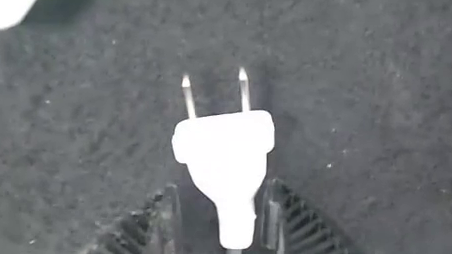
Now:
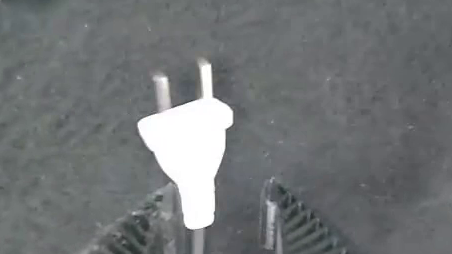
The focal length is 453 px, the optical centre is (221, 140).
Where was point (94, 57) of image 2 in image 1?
[125, 74]
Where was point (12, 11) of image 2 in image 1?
[34, 33]
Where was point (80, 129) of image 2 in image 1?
[117, 151]
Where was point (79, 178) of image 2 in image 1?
[121, 200]
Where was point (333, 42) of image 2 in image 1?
[402, 33]
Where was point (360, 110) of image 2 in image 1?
[435, 109]
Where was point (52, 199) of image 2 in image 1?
[96, 222]
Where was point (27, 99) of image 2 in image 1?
[60, 124]
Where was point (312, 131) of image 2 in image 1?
[377, 136]
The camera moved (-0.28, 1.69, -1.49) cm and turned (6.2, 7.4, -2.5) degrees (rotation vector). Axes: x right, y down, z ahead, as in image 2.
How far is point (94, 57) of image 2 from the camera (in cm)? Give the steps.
Match in image 1: (125, 74)
Lens distortion: small
Corrected for the turn = (125, 74) rotated by (-6.2, -7.4, 2.5) degrees = (65, 117)
Parallax in y = 117 - 57 = 60 px
Pixels from centre = 117 - 140 = -23 px
Depth = (focal length · move down - pixels from centre · move ahead) / parallax = (453 · 1.69 - (-23) · (-1.49)) / 60 = (765.57 - 34.27) / 60 = 731.3 / 60 = 12.2 cm
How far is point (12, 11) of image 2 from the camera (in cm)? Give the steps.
Match in image 1: (34, 33)
Lens distortion: small
Corrected for the turn = (34, 33) rotated by (-6.2, -7.4, 2.5) degrees = (-30, 69)
Parallax in y = 69 - 11 = 58 px
Pixels from centre = 69 - 140 = -71 px
Depth = (focal length · move down - pixels from centre · move ahead) / parallax = (453 · 1.69 - (-71) · (-1.49)) / 58 = (765.57 - 105.79) / 58 = 659.78 / 58 = 11.4 cm
